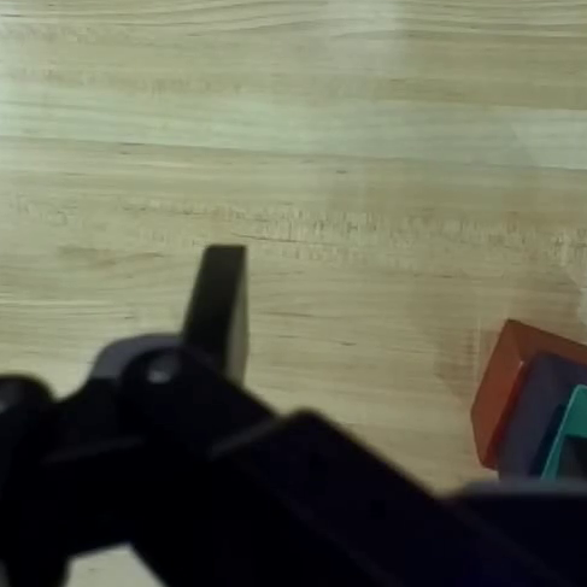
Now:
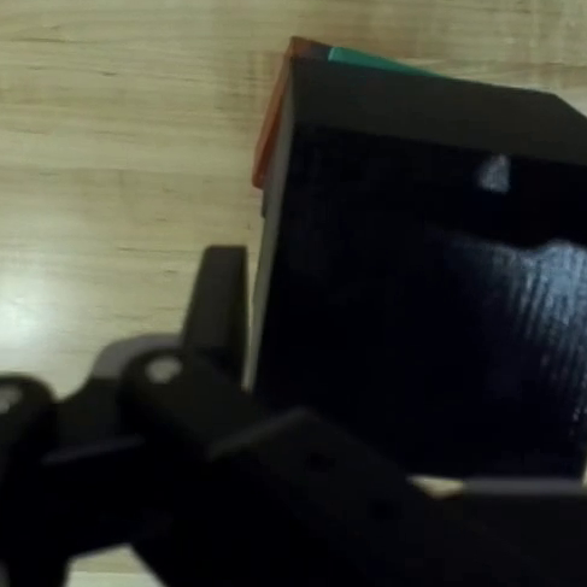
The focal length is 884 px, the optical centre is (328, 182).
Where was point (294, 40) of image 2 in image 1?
[509, 321]
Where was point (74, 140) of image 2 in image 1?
[311, 397]
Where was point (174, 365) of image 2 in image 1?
on the gripper
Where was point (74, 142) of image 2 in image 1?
[311, 399]
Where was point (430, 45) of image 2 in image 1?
out of view
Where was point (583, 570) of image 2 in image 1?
on the gripper
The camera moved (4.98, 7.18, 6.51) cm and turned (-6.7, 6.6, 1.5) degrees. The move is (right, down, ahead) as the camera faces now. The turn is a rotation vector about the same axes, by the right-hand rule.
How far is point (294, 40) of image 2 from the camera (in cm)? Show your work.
Same point in image 1: (509, 321)
Lens distortion: small
Without the rotation = (509, 321) rotated by (6.7, -6.6, -1.5) degrees = (406, 212)
Disparity in y = 212 − 40 = 172 px
Pixels from centre = 212 − 182 = 30 px
Depth = (focal length × move down − pixels from centre × move ahead) ÷ disparity = (884 × 7.18 − 30 × 6.51) ÷ 172 = (6347.12 − 195.3) ÷ 172 = 6151.82 ÷ 172 = 35.8 cm
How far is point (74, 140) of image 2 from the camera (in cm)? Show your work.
Same point in image 1: (311, 397)
Lens distortion: small
Without the rotation = (311, 397) rotated by (6.7, -6.6, -1.5) degrees = (214, 293)
Disparity in y = 293 − 140 = 153 px
Pixels from centre = 293 − 182 = 111 px
Depth = (focal length × move down − pixels from centre × move ahead) ÷ disparity = (884 × 7.18 − 111 × 6.51) ÷ 153 = (6347.12 − 722.61) ÷ 153 = 5624.51 ÷ 153 = 36.8 cm
